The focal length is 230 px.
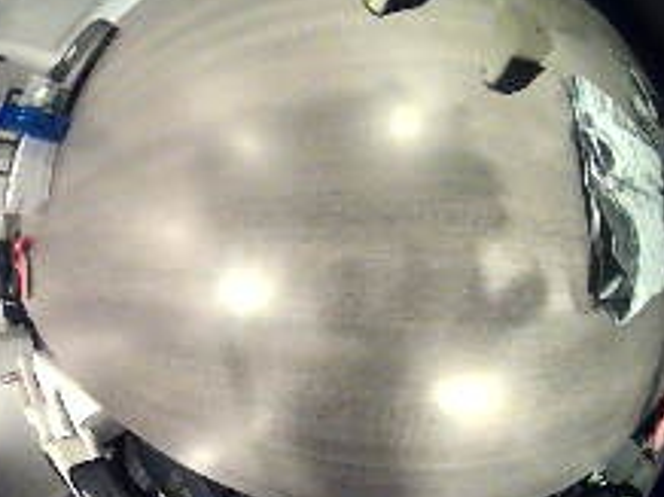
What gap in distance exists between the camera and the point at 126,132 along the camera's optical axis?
0.227m

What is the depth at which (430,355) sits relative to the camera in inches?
5.87

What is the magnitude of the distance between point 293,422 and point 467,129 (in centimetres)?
27.9

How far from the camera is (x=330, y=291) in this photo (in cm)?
16.4

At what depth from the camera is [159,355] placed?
7.31 inches

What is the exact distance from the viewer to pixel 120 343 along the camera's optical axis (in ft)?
0.651

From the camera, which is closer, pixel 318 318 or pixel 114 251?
pixel 318 318

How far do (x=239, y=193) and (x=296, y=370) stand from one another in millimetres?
155

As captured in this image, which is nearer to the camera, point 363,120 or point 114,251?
point 363,120

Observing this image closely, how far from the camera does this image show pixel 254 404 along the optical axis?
16.5 cm

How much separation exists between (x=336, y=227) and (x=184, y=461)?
0.342 meters

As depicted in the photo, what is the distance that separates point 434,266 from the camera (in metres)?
0.155

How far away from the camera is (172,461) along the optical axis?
1.729 feet

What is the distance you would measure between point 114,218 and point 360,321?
319 mm

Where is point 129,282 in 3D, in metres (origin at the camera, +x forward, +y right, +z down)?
(0.200, -0.234, 0.031)

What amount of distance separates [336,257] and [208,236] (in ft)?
0.378

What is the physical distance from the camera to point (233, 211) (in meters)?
0.183

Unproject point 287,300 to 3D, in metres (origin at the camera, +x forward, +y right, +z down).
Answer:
(0.168, -0.033, 0.039)

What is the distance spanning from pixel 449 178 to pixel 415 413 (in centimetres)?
17.8

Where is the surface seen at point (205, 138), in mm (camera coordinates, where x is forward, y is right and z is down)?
(196, -120, -113)

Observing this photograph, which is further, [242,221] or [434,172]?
[242,221]
